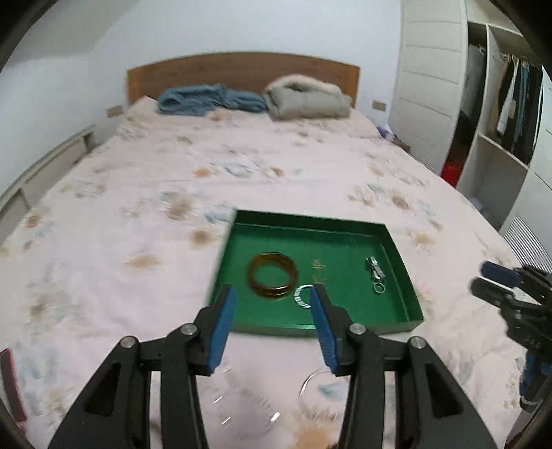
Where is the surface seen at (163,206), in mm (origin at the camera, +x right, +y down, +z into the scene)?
(-253, -60, 440)

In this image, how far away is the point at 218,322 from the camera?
0.259 ft

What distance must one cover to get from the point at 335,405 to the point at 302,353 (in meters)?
0.08

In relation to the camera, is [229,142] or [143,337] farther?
[229,142]

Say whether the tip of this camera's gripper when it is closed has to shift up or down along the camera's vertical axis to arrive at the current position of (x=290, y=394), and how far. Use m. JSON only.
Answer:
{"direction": "down", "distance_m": 0.148}

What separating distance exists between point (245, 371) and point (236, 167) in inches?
21.08

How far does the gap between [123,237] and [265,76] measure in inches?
59.25

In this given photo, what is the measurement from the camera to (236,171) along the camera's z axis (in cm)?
58.0

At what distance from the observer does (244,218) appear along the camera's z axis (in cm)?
39.7

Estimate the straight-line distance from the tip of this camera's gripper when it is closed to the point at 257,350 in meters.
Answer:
0.15

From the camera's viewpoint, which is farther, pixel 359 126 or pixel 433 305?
pixel 359 126

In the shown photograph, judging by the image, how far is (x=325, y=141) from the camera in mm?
877

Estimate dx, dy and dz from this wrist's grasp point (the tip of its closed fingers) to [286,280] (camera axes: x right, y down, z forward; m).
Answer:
(0.019, 0.037, 0.182)

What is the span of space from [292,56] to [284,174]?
1.32 metres

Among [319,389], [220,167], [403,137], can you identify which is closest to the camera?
[319,389]

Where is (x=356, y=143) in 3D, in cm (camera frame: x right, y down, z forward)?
(40.3, -43.5, 91.6)

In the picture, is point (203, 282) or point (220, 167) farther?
point (220, 167)

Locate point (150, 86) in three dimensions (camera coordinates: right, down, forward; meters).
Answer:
(-0.934, -1.109, 1.120)

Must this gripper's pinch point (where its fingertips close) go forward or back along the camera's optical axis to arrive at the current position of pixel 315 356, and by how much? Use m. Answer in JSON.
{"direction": "forward", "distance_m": 0.095}

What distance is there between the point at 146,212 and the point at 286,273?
1.125 ft

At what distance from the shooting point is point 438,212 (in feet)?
1.63

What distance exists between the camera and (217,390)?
0.610ft

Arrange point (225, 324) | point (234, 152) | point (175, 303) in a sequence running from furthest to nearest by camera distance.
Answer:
point (234, 152), point (175, 303), point (225, 324)

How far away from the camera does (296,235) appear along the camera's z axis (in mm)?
393

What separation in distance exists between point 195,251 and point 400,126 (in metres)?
2.09

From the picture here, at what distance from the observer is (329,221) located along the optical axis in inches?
15.44

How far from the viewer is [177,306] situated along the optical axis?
263mm
